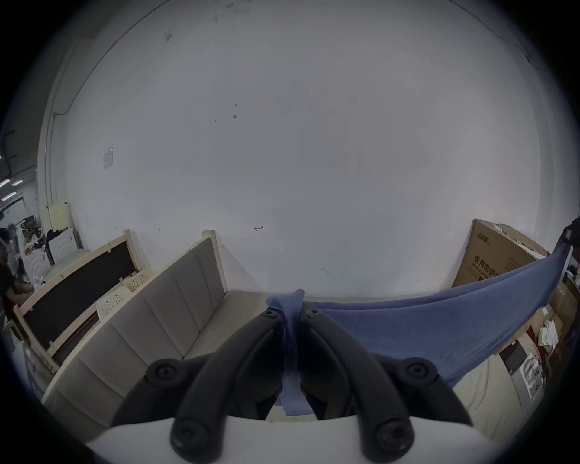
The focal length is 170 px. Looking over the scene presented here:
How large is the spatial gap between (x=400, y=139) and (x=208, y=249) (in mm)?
1045

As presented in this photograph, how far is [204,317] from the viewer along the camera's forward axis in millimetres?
708

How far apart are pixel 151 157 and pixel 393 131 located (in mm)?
1317

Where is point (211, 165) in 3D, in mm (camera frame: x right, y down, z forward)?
(-385, -330, 743)

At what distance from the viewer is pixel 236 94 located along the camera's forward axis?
23.68 inches

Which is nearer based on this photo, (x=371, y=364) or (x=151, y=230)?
(x=371, y=364)

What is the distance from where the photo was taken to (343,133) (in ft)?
2.03

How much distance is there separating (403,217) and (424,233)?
0.17 m

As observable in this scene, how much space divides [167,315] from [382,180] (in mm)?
1028

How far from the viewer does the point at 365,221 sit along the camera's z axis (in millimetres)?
742

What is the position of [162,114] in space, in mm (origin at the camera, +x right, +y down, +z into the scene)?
(-749, -692, 661)

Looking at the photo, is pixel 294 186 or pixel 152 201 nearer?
pixel 294 186

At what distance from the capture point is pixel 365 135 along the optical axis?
1.988 feet

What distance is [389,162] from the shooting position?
63.0 cm

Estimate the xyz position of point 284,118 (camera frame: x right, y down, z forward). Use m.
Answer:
(-0.026, -0.485, 0.628)

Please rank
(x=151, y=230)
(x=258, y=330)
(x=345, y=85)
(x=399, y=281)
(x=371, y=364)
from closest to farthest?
(x=371, y=364), (x=258, y=330), (x=345, y=85), (x=399, y=281), (x=151, y=230)

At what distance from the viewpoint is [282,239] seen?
32.77 inches

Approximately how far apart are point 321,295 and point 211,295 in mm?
597

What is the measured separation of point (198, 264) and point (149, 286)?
0.28 meters

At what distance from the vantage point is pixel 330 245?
80.8cm

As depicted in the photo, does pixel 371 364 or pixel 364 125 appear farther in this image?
pixel 364 125

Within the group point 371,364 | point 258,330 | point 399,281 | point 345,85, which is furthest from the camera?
point 399,281

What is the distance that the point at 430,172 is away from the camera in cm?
60.4
